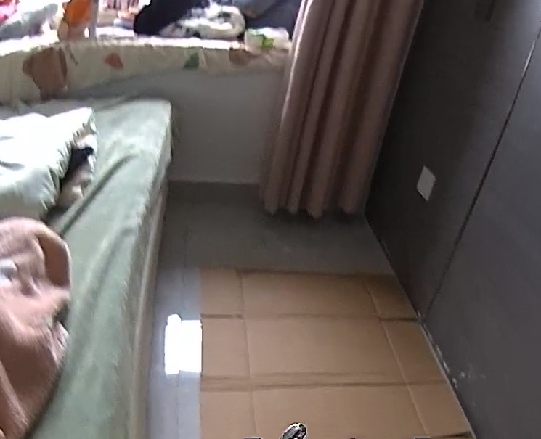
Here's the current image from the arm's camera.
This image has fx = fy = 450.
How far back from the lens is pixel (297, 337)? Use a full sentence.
The range from the camera to pixel (297, 337) is 119.6 centimeters.

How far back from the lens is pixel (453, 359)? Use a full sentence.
The range from the camera to pixel (453, 359) is 109.9 centimeters.

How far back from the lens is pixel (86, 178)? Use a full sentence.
The range from the camera to pixel (86, 178) is 87.9 centimeters.

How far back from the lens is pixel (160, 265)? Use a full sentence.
The range from the camera to pixel (160, 265) is 141.2 centimeters.

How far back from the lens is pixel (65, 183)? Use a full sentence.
The range from the camera to pixel (65, 183) is 82.5 centimeters.

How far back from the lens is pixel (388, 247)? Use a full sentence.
The range from the camera to pixel (388, 247) is 160.8 centimeters.

